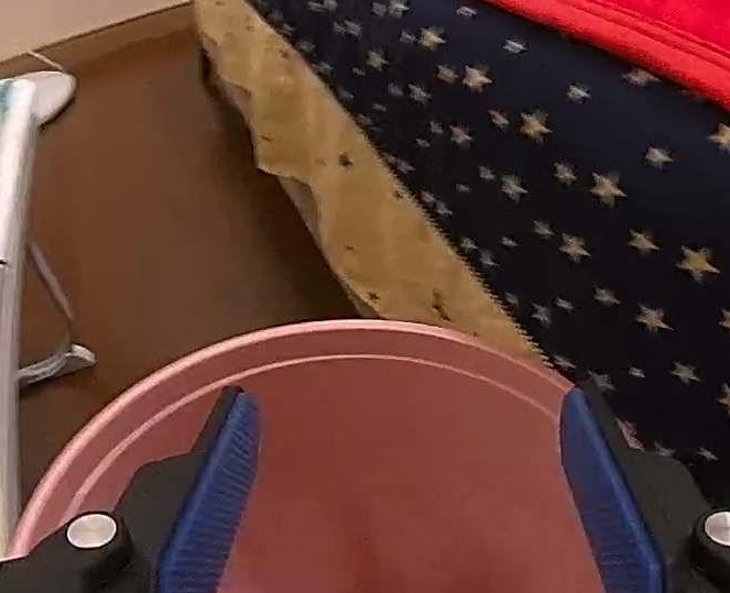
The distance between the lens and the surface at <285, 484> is 0.345 m.
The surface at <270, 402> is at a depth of 0.315 m.
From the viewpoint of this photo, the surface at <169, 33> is 1.589 m away.
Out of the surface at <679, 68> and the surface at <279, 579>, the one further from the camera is the surface at <279, 579>.
